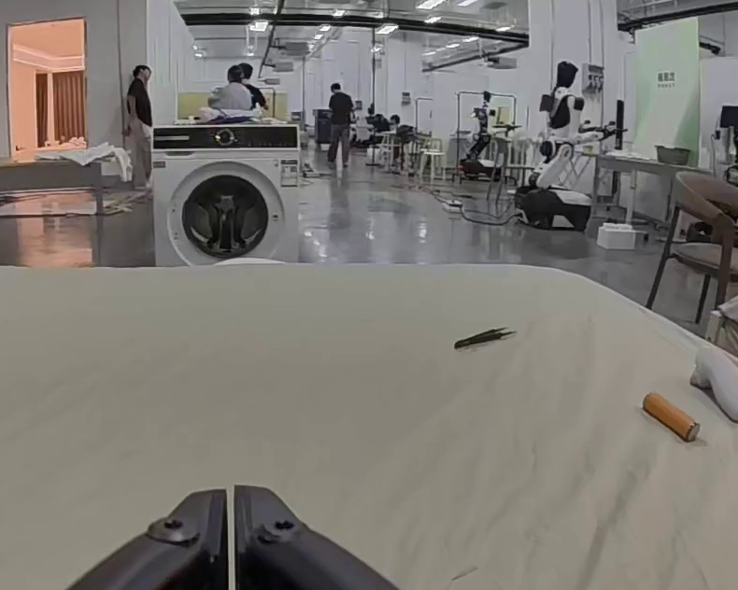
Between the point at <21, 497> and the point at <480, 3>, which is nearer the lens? the point at <21, 497>
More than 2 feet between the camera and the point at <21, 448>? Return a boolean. false
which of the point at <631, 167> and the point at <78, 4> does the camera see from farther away the point at <78, 4>
